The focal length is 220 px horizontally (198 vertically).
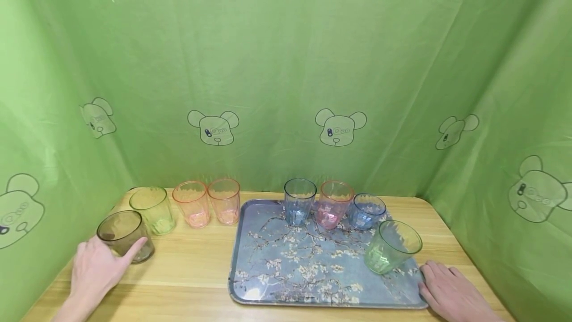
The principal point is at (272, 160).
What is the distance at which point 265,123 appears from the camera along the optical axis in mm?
546

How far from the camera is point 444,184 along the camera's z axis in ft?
2.207

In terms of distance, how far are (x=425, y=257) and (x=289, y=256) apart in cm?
35.4

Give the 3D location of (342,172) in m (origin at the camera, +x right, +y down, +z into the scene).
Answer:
(0.213, 0.042, 0.656)

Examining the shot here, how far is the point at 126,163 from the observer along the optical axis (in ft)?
2.112

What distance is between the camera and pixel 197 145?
22.98 inches

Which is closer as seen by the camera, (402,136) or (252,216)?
(402,136)

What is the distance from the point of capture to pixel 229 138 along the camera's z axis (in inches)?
22.40

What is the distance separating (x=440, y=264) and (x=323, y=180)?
1.153 feet

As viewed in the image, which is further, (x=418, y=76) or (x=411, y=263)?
(x=411, y=263)

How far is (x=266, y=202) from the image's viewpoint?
0.686 meters

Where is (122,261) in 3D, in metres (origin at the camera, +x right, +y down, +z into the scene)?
(-0.301, 0.226, 0.432)

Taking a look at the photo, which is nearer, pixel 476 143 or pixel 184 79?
pixel 184 79

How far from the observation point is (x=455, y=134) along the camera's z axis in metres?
0.591

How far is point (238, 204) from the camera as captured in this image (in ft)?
1.931

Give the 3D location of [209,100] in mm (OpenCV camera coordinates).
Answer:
(-145, -152, 496)

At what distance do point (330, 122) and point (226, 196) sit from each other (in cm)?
35.3

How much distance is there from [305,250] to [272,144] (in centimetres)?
31.9

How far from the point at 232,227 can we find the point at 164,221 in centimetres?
17.7

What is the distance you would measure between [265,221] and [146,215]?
1.011 ft

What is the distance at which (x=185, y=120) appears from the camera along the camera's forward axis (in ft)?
1.744
